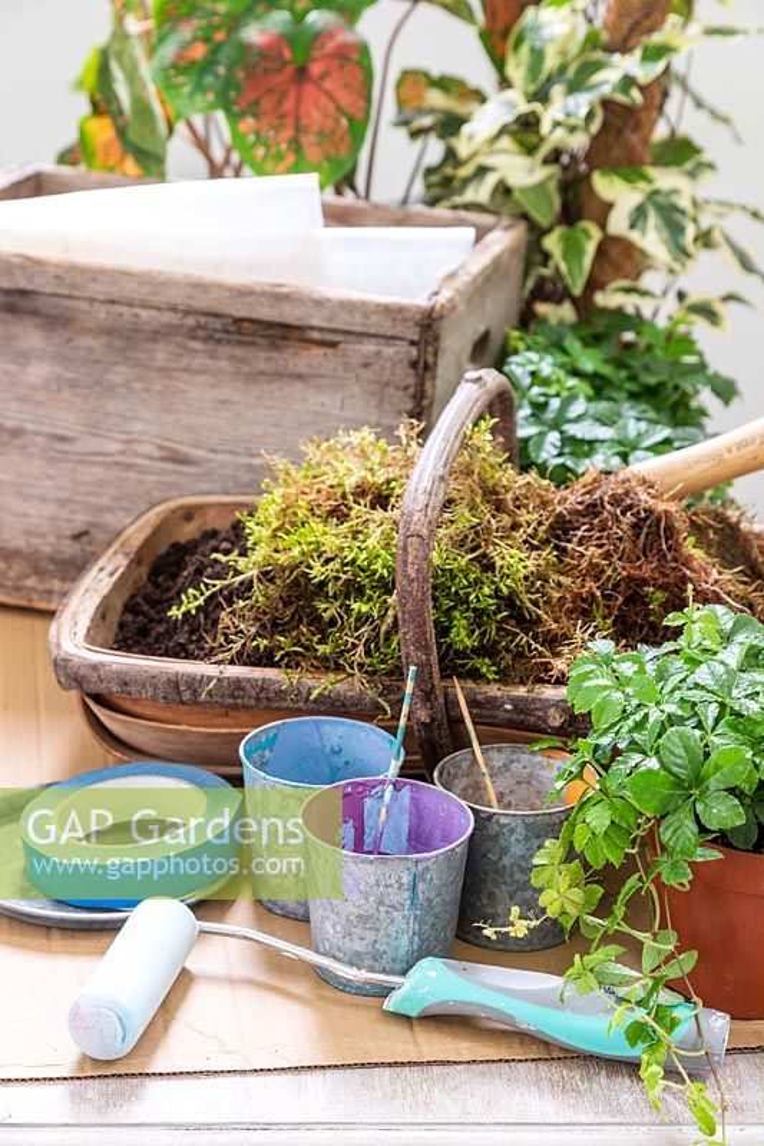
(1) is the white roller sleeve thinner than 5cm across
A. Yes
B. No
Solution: A
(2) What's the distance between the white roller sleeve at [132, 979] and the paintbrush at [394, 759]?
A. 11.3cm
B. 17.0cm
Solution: B
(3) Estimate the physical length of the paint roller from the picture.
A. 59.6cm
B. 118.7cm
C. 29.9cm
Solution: C
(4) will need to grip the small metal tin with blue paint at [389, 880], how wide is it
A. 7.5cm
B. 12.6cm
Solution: A
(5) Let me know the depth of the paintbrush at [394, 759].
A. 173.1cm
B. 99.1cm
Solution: B
